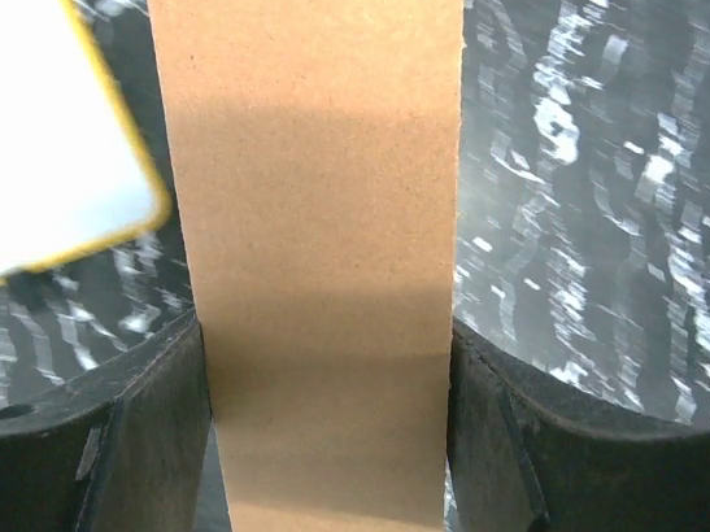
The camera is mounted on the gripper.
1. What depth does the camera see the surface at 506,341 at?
Roughly 0.373 m
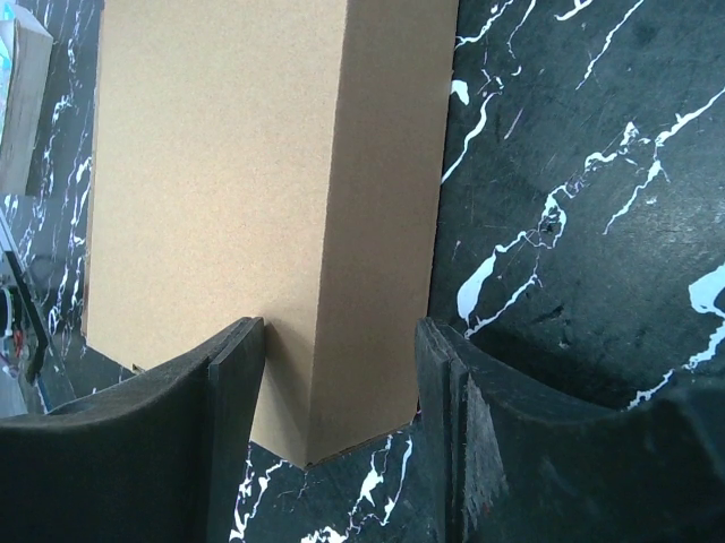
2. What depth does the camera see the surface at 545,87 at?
Roughly 0.151 m
